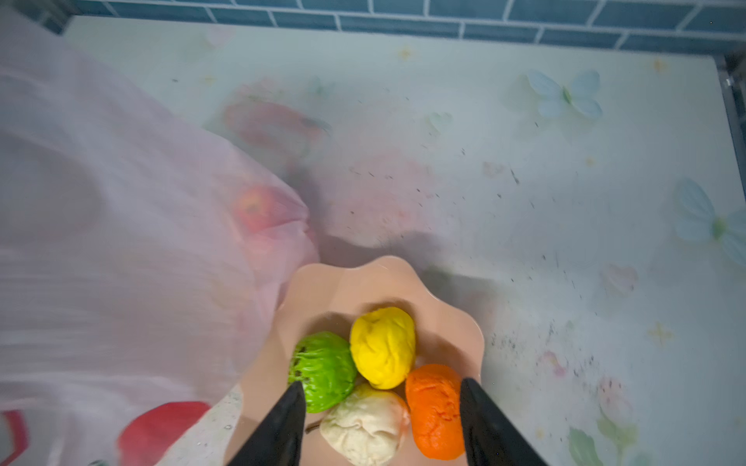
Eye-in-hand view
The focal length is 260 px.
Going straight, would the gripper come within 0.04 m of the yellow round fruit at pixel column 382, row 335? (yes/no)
no
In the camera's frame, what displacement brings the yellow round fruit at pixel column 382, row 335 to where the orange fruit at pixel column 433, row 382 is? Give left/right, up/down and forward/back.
right 0.044 m; down 0.030 m; back 0.021 m
